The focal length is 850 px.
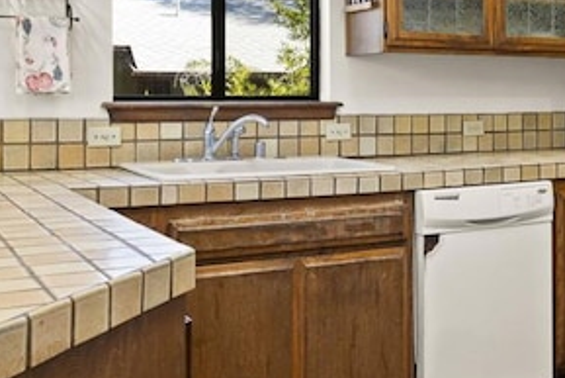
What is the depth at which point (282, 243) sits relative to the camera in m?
2.78

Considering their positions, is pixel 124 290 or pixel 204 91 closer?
pixel 124 290

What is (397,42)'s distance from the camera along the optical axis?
3316mm

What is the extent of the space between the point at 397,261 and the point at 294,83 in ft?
3.41

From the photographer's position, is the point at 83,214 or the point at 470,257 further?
the point at 470,257

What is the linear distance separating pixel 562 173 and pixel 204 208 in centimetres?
143

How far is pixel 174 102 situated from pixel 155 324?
2.05 meters

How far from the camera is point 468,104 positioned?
3.81 meters

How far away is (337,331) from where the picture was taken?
2887 millimetres

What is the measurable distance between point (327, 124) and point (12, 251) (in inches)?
86.4

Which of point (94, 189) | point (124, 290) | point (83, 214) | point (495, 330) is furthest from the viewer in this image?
point (495, 330)

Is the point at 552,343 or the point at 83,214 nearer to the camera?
the point at 83,214

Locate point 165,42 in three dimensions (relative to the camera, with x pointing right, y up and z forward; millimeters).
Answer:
(-460, 584, 3430)

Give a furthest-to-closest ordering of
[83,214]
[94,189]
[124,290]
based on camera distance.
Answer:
[94,189] → [83,214] → [124,290]

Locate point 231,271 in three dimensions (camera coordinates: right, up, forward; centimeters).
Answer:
(-15, -25, 272)

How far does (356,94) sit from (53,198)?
65.7 inches

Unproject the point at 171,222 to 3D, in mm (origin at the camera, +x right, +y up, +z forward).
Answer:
(-331, -97, 2655)

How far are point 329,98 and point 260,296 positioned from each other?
1.11 m

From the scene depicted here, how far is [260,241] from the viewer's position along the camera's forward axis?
108 inches

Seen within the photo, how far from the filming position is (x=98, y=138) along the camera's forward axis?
10.6 ft

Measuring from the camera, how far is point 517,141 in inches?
154

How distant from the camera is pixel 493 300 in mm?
3089

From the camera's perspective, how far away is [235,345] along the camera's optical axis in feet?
9.00
